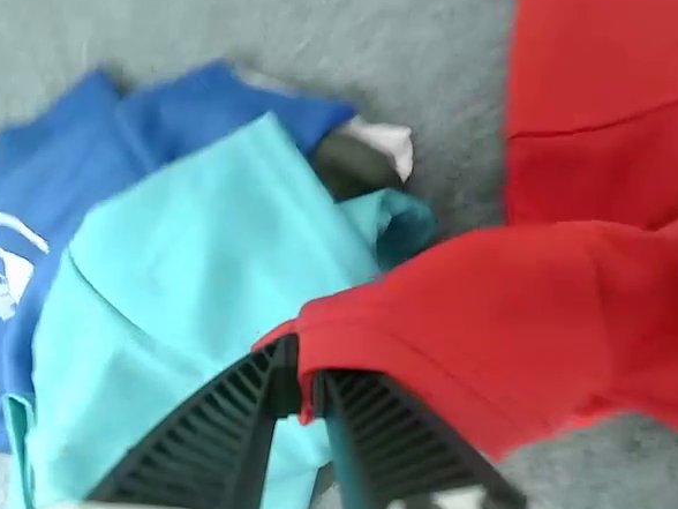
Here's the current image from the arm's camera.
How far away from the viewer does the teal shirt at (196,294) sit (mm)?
That's 181mm.

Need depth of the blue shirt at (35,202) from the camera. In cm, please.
It's roughly 23.5cm from the lens.

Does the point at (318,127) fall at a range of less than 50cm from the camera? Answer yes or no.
Yes

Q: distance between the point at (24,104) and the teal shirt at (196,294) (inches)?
Straight line: 7.3in.

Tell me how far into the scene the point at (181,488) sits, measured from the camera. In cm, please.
8.1cm.

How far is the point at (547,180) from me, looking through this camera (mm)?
That's 211mm.

